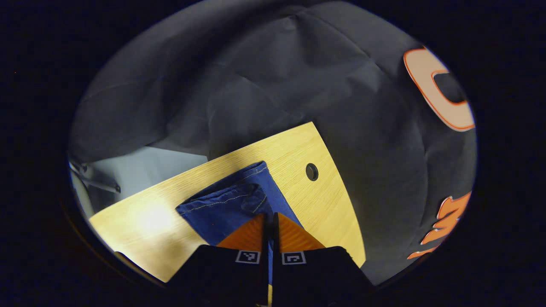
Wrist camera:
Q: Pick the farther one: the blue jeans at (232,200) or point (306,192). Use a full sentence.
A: Comparing the blue jeans at (232,200) with point (306,192), the object at greater depth is point (306,192).
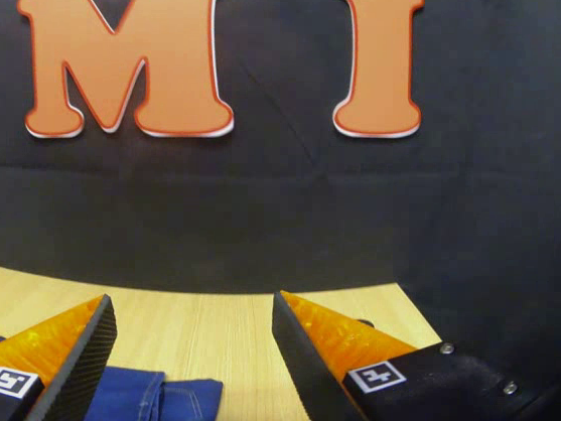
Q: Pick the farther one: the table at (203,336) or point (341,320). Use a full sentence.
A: Comparing the table at (203,336) with point (341,320), the object at greater depth is the table at (203,336).
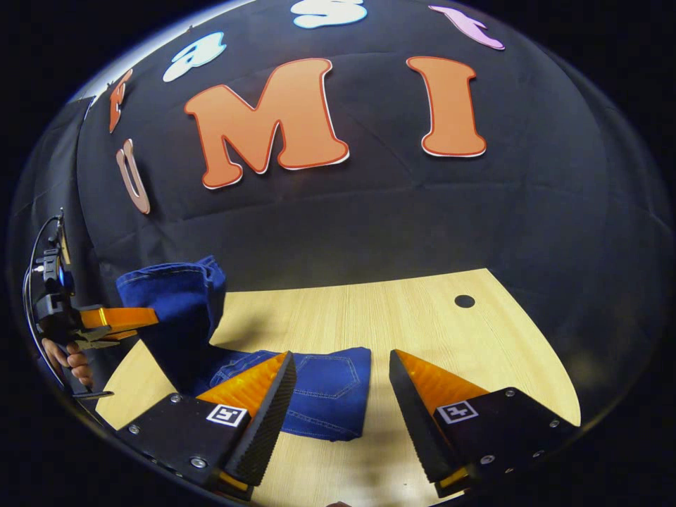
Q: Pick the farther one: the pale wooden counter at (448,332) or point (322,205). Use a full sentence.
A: Comparing the pale wooden counter at (448,332) with point (322,205), the object at greater depth is point (322,205).
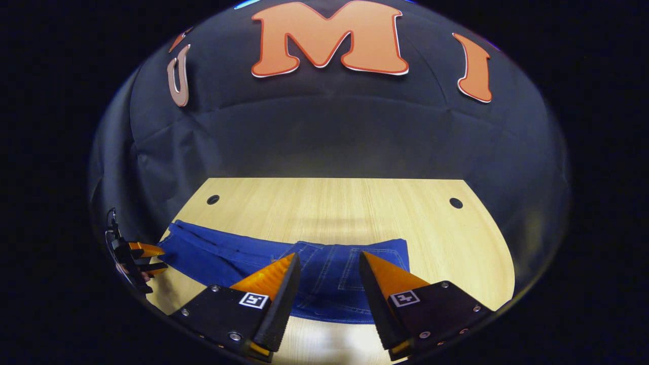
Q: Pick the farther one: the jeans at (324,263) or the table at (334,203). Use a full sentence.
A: Comparing the jeans at (324,263) with the table at (334,203), the object at greater depth is the table.
